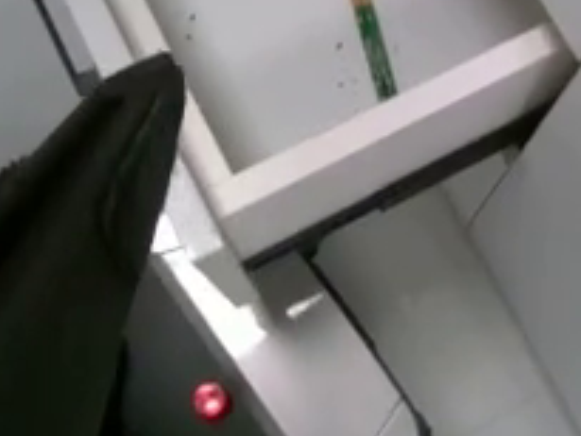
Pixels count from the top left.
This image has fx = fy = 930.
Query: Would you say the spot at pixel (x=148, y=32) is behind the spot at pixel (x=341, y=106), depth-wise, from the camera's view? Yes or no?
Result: no
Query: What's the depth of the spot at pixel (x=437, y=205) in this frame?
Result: 948 millimetres
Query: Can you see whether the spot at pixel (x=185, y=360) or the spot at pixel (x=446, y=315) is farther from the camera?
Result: the spot at pixel (x=446, y=315)
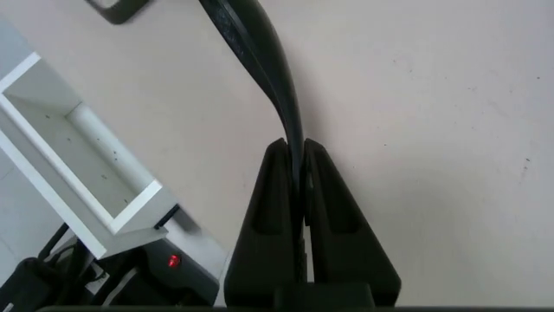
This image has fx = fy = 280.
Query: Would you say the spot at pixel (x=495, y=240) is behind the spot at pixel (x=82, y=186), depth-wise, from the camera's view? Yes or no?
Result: no
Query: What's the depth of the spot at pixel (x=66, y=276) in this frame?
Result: 655 millimetres
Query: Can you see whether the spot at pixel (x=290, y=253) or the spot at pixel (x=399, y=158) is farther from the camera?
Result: the spot at pixel (x=399, y=158)
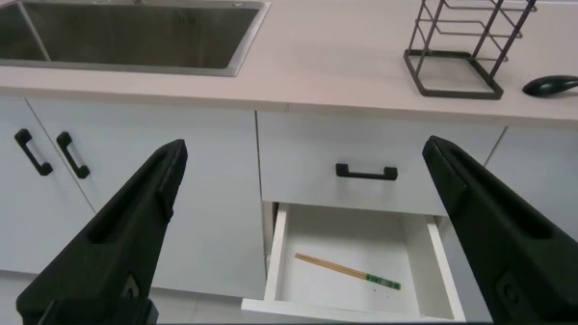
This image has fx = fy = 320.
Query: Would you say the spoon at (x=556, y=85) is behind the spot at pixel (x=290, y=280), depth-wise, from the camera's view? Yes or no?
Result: no
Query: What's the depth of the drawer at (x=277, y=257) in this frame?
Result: 562 millimetres
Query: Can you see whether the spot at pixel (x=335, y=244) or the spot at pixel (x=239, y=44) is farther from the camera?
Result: the spot at pixel (x=335, y=244)
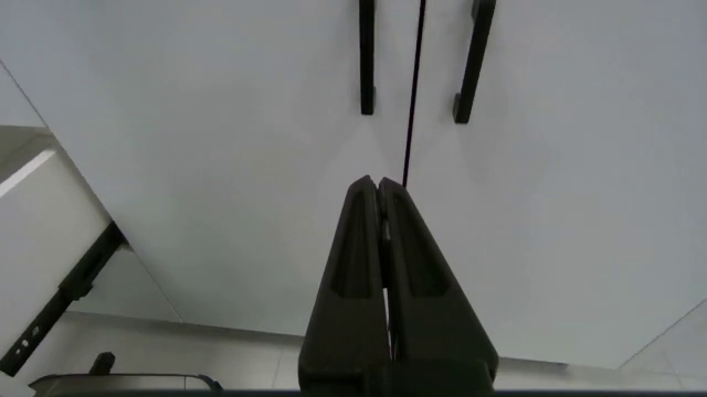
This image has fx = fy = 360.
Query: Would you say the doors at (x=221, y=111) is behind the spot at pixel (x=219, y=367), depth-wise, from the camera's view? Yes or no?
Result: no
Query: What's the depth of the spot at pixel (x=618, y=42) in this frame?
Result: 283 millimetres
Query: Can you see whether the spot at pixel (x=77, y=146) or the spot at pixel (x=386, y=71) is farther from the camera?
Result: the spot at pixel (x=77, y=146)
